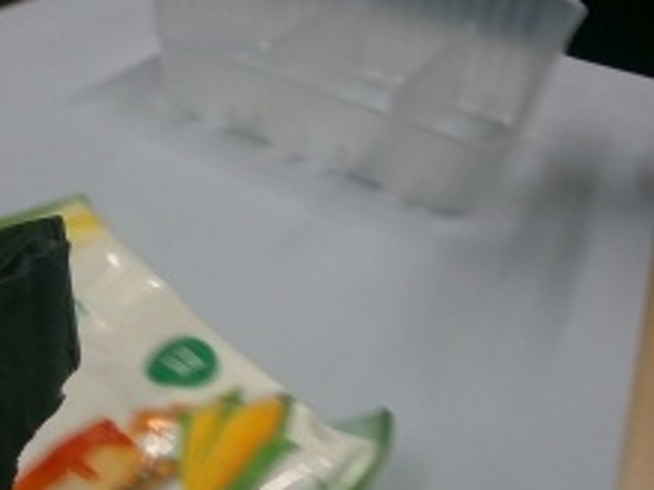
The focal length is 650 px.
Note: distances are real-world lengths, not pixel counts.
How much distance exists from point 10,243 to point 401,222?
0.273 m

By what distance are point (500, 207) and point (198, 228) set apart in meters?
0.166

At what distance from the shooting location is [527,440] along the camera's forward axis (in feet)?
0.809

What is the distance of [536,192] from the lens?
376 millimetres

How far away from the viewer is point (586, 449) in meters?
0.246

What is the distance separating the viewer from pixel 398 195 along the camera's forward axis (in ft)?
1.179

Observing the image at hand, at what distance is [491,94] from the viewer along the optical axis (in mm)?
428

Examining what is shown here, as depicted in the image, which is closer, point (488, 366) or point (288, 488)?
point (288, 488)

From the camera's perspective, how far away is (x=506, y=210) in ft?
1.183

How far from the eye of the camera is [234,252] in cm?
31.1

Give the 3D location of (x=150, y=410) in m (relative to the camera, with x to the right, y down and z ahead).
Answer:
(-0.053, 0.050, 0.197)

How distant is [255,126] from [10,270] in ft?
1.029

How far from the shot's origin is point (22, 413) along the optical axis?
76 mm

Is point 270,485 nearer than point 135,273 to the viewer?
Yes

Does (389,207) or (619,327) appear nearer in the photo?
(619,327)

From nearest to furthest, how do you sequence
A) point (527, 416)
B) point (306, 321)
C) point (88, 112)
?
point (527, 416) < point (306, 321) < point (88, 112)

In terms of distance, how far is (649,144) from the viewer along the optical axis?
436 mm

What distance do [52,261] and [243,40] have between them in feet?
1.336

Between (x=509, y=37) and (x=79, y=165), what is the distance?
271 millimetres

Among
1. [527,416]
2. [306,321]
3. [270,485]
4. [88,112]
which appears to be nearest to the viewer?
[270,485]

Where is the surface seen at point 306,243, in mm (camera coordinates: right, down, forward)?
(-10, -1, 322)

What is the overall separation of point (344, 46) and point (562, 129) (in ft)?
0.523

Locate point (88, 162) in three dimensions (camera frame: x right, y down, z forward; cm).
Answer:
(-13.2, -4.6, 35.6)
